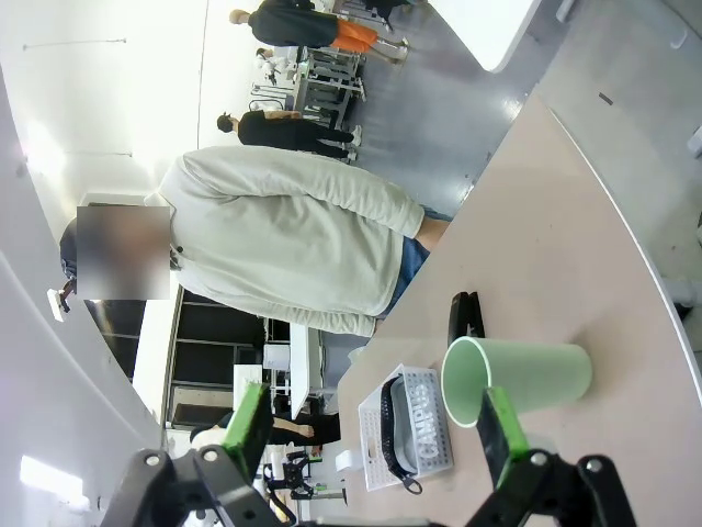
Estimate the real-world distance between pixel (438, 338) and pixel (177, 29). Roughly is fine. Use a full sentence.
Answer: A string stretched from pixel (438, 338) to pixel (177, 29) would measure 182 inches.
how much farther is pixel (177, 29) compared to pixel (629, 388)
Roughly is fine. Use a full sentence.
Answer: Subtracting the depth of pixel (629, 388) from that of pixel (177, 29) gives 129 inches.
which of pixel (586, 412) and pixel (643, 492) does the camera see from farther away
Use a full sentence.
Answer: Between pixel (586, 412) and pixel (643, 492), the one lying at greater depth is pixel (586, 412).
pixel (623, 178) further than 97 inches from cam
Answer yes or no.
Answer: no
Which is at less depth: pixel (629, 135) or pixel (438, 338)? Use a full sentence.
Answer: In this photo, of pixel (629, 135) and pixel (438, 338), the one closer to the camera is pixel (438, 338).
how far away is pixel (629, 388) from pixel (623, 178)
Roughly is fine. Use a full sentence.
Answer: Pixel (629, 388) lies at a distance from pixel (623, 178) of about 46 inches.
Give me the direct distance from pixel (643, 492) to pixel (586, 412). Roughly is fine. Use a full sentence.
Answer: The distance from pixel (643, 492) to pixel (586, 412) is 5 inches.
